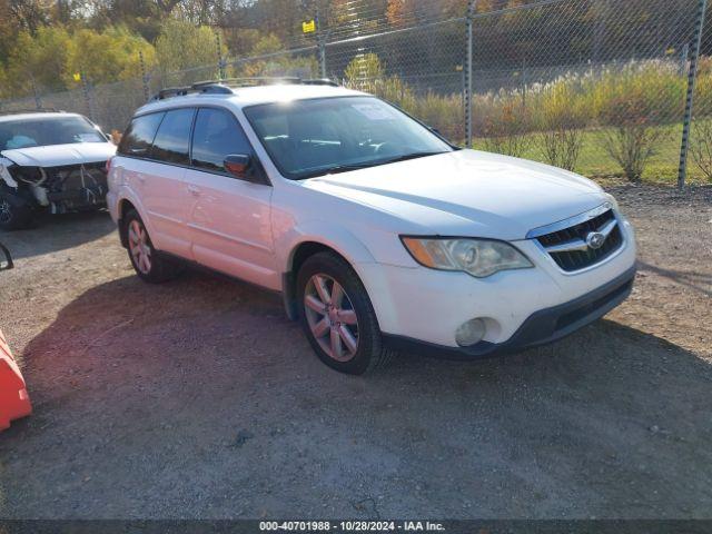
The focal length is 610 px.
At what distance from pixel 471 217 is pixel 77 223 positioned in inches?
311

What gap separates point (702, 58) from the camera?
33.5 feet

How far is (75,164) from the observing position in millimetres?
8688

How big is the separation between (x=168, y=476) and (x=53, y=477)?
24.1 inches

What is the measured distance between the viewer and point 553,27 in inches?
625

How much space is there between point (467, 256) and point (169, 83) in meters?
17.1

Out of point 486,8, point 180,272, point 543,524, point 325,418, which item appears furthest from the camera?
point 486,8

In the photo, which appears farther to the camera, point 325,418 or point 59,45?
point 59,45

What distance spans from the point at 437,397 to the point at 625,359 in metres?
1.20

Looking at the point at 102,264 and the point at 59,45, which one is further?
the point at 59,45

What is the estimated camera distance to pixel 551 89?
409 inches

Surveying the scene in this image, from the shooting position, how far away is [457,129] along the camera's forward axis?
37.6ft

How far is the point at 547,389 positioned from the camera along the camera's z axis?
3445 mm

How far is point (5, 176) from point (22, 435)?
6.66m

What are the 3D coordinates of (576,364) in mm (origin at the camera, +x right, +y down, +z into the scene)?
(1337, 589, 3686)

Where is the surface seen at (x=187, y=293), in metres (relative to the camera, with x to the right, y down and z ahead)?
(-1.58, 0.24, 5.70)

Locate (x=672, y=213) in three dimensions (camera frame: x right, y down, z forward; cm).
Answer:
(350, -60, 673)

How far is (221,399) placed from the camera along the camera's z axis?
365cm

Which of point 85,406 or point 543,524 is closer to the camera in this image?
point 543,524

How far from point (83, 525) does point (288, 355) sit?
5.67 ft

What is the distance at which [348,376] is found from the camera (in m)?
3.76

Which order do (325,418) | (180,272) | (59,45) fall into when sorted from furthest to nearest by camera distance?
(59,45), (180,272), (325,418)

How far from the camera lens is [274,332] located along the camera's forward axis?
15.0ft
